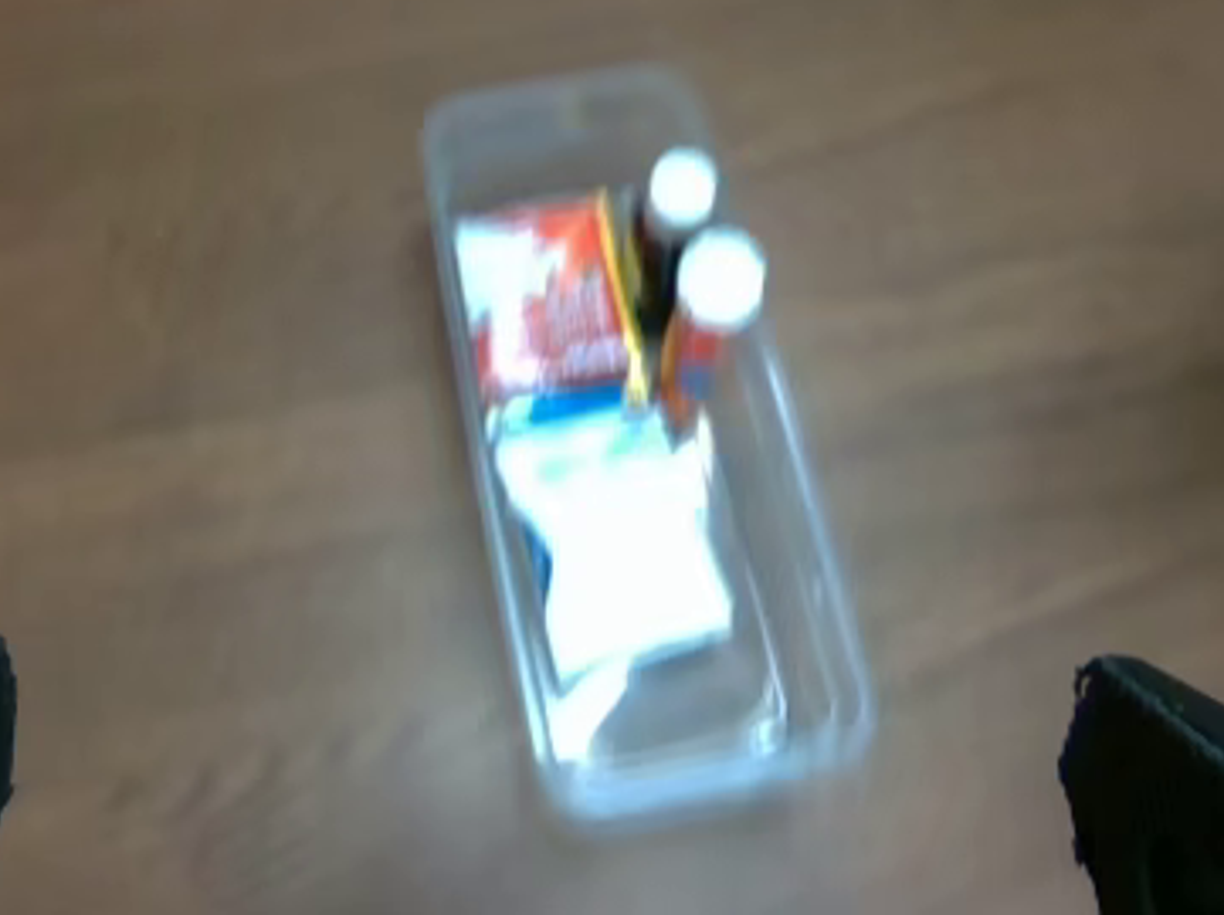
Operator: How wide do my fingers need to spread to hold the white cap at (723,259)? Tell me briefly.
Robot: The span of the white cap at (723,259) from edge to edge is 3.4 centimeters.
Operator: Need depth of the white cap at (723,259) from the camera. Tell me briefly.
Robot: The z-distance from the camera to the white cap at (723,259) is 44.1 centimeters.
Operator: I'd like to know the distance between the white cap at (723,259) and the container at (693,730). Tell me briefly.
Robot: The estimated distance from the container at (693,730) to the white cap at (723,259) is 22.0 centimeters.
